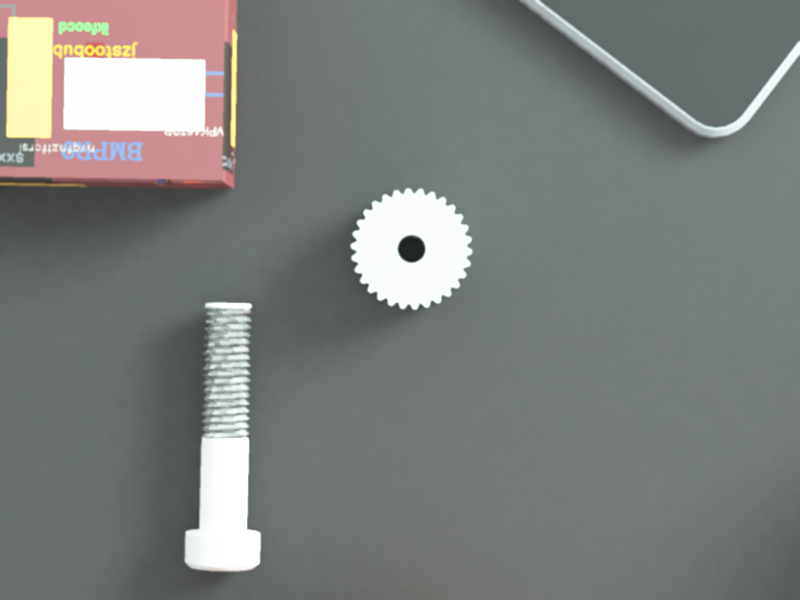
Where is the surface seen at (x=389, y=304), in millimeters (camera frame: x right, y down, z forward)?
(-3, 1, 546)

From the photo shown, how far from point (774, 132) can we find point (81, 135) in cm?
17.6

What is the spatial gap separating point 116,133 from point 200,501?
95 millimetres

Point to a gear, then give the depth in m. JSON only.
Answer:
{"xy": [423, 226], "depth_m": 0.546}

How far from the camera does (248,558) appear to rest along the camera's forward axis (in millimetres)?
552

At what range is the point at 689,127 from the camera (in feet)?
1.84

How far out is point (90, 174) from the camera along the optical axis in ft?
1.77

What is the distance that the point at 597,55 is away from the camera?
0.56m

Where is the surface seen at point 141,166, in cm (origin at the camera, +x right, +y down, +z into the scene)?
(-6.3, -3.2, 53.9)

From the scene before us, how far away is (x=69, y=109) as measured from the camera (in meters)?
0.54

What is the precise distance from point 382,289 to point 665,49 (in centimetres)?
9.4

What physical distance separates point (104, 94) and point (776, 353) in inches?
7.18

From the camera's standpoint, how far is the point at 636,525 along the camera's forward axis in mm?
567

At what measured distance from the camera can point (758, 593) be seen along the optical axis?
0.57m

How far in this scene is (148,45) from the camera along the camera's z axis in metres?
0.54
